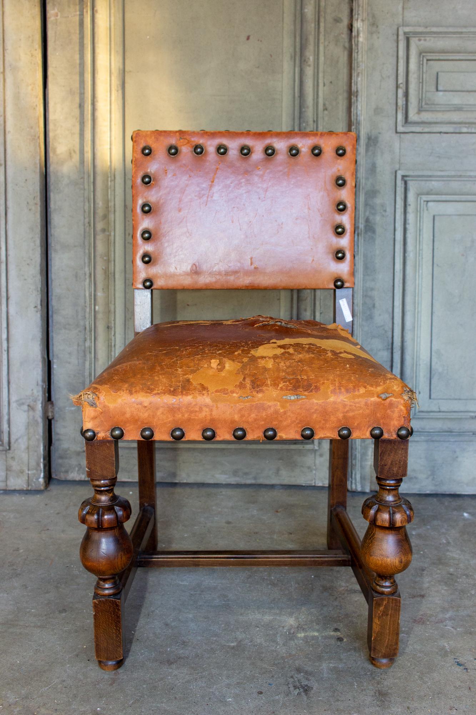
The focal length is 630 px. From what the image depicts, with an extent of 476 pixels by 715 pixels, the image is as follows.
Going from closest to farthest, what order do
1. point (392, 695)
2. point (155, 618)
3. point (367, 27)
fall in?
point (392, 695)
point (155, 618)
point (367, 27)

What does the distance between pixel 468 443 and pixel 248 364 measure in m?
1.14

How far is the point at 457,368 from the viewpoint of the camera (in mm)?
1899

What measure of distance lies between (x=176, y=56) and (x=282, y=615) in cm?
152

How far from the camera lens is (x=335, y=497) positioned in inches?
60.1

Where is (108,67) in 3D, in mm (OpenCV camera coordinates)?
(-377, -846, 1839)

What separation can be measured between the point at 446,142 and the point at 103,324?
3.77ft

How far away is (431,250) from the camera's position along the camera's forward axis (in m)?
1.86

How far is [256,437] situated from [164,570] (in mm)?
607

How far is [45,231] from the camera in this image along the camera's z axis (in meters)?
1.93

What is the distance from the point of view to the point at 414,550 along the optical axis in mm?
1547

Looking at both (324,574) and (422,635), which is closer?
(422,635)

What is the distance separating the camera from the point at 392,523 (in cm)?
102

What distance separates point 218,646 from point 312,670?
0.18 metres

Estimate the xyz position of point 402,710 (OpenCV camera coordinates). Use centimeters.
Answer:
(26, 55, 99)

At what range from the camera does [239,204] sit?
141 centimetres

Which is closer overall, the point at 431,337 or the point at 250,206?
the point at 250,206

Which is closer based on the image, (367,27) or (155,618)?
(155,618)

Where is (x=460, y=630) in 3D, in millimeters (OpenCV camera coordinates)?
(427, 524, 1214)

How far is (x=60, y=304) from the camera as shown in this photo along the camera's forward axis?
194 cm

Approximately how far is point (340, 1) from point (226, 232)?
0.90 meters

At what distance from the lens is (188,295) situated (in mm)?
1909

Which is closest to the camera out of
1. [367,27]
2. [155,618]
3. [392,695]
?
[392,695]
